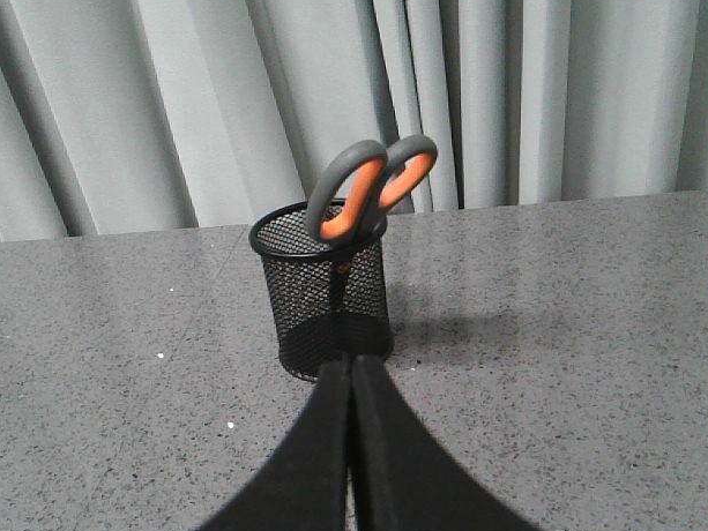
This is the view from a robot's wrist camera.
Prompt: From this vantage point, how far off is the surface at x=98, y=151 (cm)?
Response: 61 cm

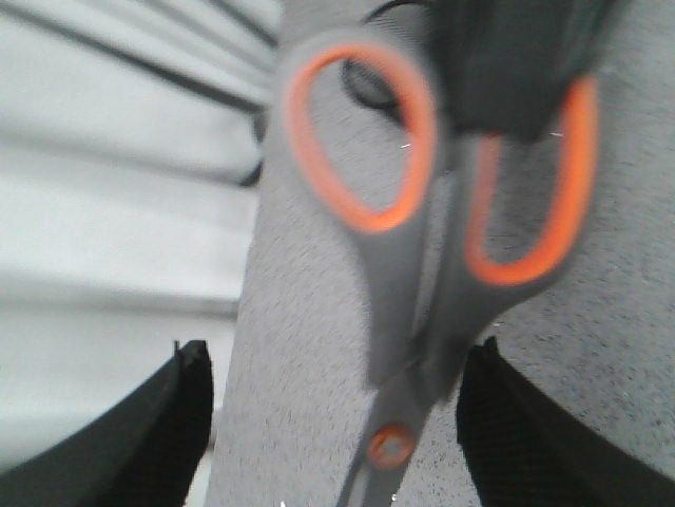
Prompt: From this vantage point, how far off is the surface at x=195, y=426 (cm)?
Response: 10 cm

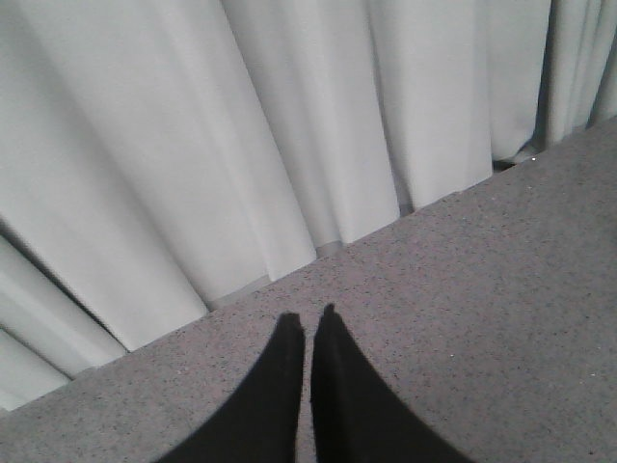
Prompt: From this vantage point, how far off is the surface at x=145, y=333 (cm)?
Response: 58 cm

